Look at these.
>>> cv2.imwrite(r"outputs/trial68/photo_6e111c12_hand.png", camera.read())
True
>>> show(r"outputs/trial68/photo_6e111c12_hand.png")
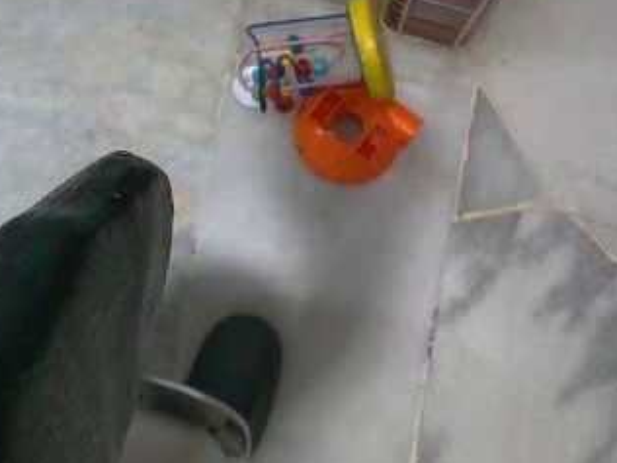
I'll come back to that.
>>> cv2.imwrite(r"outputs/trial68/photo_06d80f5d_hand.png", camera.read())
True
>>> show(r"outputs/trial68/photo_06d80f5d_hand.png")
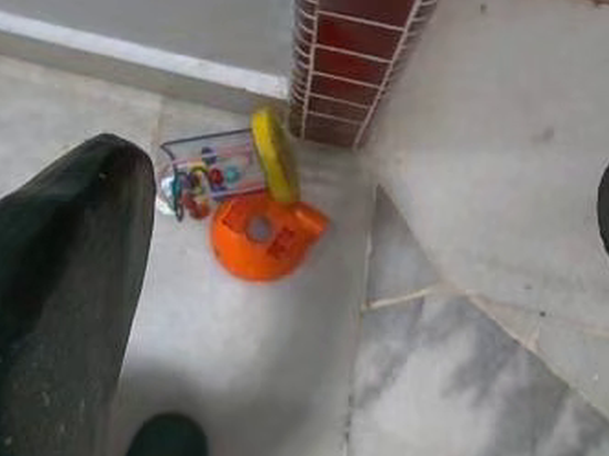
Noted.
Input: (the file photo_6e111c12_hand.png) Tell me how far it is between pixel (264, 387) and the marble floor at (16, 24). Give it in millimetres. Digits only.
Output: 375
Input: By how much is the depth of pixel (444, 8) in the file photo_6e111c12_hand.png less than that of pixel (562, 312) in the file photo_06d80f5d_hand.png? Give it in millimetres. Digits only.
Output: 129
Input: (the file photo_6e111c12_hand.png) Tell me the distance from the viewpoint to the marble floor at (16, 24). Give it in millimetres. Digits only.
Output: 674
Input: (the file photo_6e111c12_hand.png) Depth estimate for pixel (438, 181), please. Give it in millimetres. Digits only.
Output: 666
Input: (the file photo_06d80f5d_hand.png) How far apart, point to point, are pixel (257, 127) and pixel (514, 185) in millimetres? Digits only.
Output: 262
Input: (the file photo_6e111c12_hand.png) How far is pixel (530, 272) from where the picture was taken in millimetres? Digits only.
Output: 667
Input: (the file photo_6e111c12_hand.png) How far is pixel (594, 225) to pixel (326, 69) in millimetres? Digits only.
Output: 266
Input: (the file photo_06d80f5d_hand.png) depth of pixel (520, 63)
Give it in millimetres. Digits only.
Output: 719
